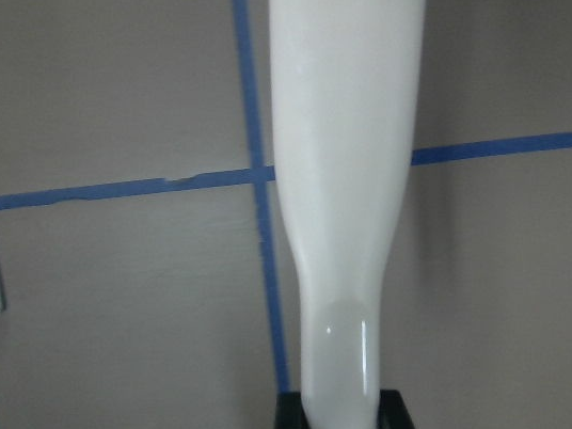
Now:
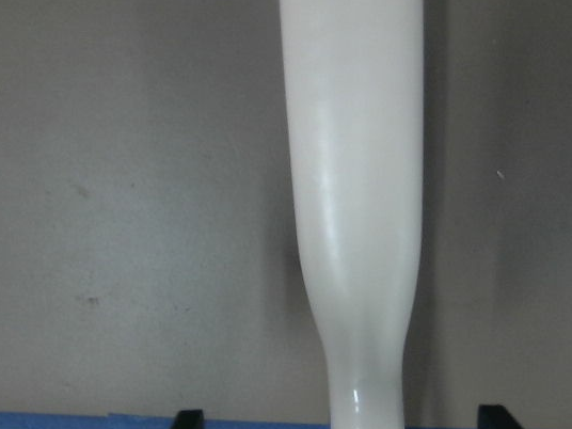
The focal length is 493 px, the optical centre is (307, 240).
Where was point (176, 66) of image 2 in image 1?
[534, 270]
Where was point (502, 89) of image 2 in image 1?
out of view
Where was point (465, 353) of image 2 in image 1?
out of view
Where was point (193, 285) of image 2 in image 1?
[542, 381]
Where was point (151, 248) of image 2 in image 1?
[518, 364]
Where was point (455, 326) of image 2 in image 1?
out of view
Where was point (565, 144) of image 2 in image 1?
out of view
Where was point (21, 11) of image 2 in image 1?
[449, 255]
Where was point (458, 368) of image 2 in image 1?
out of view
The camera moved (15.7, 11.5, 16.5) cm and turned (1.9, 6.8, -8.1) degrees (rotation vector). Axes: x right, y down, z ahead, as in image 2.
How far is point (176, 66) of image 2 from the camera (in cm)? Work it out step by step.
Same point in image 1: (534, 270)
Lens distortion: small
With the camera's turn undone = (534, 270) rotated by (-1.9, -6.8, 8.1) degrees = (460, 311)
Disparity in x = 460 - 176 = 284 px
Pixels from centre = 460 - 307 = 153 px
Depth = (focal length × move right - pixels from centre × move ahead) / disparity = (493 × 15.7 - 153 × 16.5) / 284 = (7740.1 - 2524.5) / 284 = 5215.6 / 284 = 18.4 cm
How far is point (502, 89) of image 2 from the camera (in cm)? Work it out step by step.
Same point in image 1: out of view, so can't triangulate
Depth ≈ 18.8 cm
